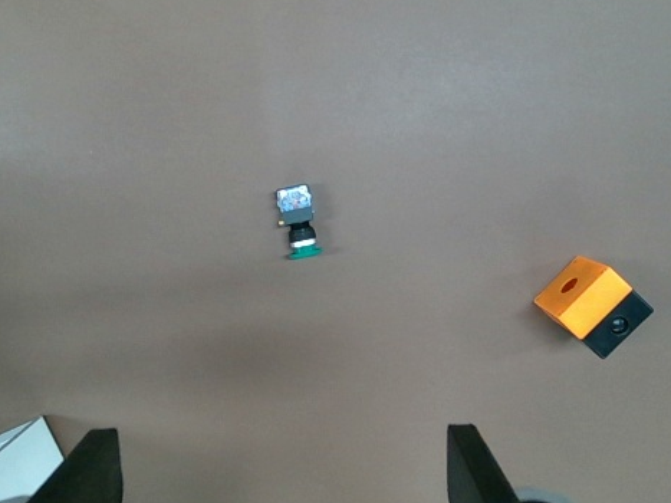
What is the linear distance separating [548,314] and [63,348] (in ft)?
1.801

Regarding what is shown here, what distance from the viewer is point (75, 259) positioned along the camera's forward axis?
629 millimetres

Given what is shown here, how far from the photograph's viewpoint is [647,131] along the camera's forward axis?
0.604m

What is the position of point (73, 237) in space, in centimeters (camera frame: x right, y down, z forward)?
(-29.9, -1.6, 62.6)

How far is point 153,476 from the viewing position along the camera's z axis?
669 millimetres

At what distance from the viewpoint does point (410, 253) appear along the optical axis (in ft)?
2.056

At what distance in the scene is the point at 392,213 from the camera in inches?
24.39

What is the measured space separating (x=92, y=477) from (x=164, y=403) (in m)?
0.556

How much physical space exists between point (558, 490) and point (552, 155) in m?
0.393

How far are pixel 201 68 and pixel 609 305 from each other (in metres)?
0.489

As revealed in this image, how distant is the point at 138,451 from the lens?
0.664 m

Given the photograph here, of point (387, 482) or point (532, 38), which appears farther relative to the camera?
point (387, 482)

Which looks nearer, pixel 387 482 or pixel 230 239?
pixel 230 239

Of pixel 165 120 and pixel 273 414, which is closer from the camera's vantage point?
pixel 165 120

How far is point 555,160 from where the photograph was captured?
2.000 feet

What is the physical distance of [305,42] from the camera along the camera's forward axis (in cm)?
59.1

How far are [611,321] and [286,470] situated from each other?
15.69 inches

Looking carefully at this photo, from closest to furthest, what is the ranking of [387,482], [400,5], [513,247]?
[400,5] → [513,247] → [387,482]

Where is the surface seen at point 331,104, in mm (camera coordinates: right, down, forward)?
(-5, -161, 602)

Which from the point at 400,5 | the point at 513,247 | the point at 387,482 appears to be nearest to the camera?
the point at 400,5

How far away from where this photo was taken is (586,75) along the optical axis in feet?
1.953

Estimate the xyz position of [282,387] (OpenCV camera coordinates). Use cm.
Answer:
(-6.2, 15.8, 65.1)

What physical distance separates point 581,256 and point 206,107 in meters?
0.448
